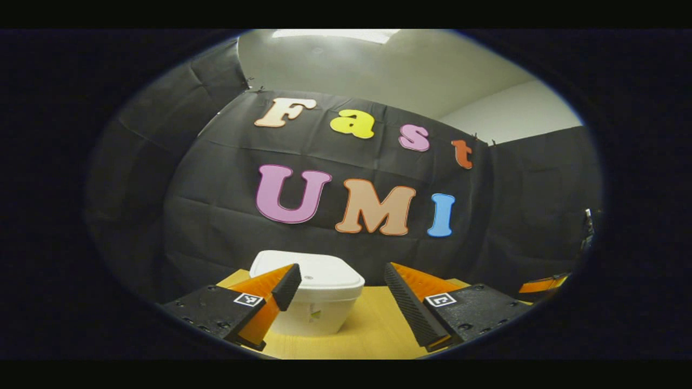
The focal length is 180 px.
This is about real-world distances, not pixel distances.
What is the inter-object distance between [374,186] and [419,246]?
0.414 metres

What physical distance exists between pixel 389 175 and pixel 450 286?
0.733 metres

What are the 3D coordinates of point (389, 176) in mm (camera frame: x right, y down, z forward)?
(205, -104, 778)

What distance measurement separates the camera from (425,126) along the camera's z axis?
885 millimetres

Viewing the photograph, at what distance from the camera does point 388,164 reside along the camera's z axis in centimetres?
79.3

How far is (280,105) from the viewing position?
0.760 meters

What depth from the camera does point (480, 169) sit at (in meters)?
0.857

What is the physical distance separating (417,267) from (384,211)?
0.388 m

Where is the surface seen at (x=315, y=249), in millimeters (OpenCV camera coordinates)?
(-130, 260, 698)

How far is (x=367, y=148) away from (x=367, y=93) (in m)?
1.504

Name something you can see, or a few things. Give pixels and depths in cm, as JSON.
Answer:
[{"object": "white garbage bin", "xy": [318, 308], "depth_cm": 23.6}]

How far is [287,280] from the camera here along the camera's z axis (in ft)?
0.363

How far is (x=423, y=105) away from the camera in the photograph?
172.2cm

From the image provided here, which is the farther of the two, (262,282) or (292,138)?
(292,138)

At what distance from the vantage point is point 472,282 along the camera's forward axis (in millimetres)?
757

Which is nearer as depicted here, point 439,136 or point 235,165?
point 235,165

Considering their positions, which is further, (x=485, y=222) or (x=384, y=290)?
(x=485, y=222)

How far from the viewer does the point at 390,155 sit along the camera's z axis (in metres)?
0.809
